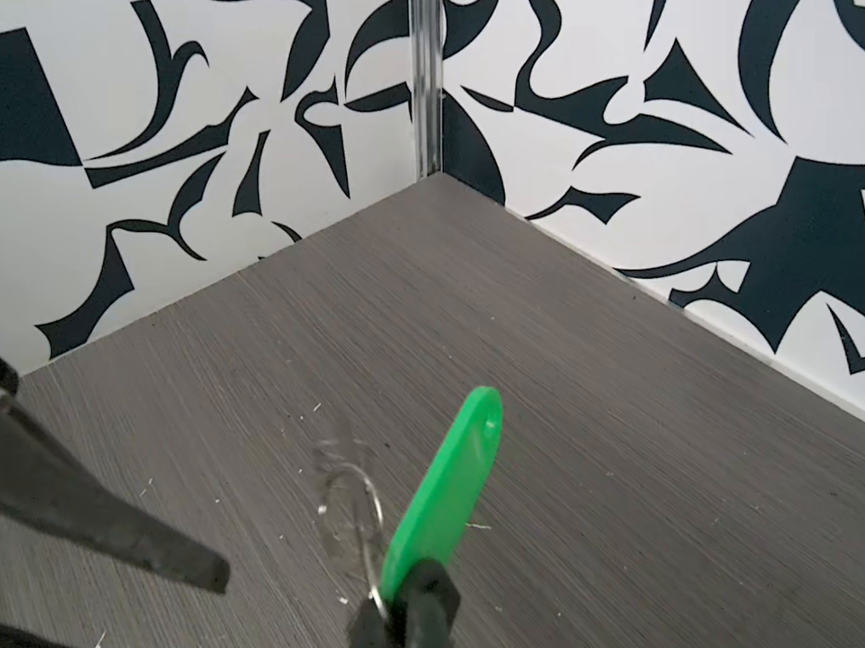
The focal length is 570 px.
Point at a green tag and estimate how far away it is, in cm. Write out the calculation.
Pixel: (454, 481)
Edges: (415, 562), (496, 389)
Size in pixels = √((496 - 415)² + (562 - 389)²) = 191 px
True size ≈ 3.7 cm
Depth = focal length · true size / size in pixels = 570 · 3.7 / 191 = 11.0 cm
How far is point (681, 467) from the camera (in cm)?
48.6
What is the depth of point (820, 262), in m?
0.526
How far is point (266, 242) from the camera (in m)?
0.820
